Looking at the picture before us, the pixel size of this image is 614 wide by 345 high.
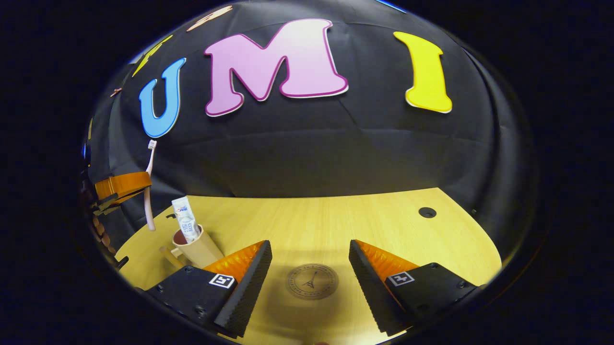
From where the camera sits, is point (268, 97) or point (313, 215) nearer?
point (268, 97)

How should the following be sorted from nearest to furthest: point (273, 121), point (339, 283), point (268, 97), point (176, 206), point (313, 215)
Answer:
point (339, 283), point (176, 206), point (268, 97), point (273, 121), point (313, 215)

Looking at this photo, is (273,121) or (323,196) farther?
(323,196)

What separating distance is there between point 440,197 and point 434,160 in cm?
13.6

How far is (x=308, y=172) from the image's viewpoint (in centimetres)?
44.2

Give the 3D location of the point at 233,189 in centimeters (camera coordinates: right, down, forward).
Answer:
(-27.1, 4.8, 51.5)

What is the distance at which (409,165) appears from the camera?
38.5 centimetres

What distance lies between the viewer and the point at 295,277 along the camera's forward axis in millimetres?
222

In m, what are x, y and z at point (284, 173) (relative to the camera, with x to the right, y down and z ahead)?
(-0.070, -0.012, 0.453)

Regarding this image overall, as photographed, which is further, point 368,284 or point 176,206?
point 176,206

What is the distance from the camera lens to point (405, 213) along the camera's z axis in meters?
0.34

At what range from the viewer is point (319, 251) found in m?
0.28

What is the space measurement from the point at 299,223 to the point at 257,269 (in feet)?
0.97

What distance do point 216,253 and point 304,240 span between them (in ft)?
0.65

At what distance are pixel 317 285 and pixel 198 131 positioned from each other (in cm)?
52.9

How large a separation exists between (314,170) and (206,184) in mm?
424

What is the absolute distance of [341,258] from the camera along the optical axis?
25.5cm

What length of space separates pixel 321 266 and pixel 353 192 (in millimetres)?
287

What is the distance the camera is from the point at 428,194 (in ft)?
1.27

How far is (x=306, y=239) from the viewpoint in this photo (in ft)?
1.06

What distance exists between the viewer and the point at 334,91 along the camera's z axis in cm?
29.8

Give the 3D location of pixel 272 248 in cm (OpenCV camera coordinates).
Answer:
(-7.8, 17.7, 30.1)

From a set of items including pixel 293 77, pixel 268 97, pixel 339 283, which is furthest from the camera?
pixel 268 97
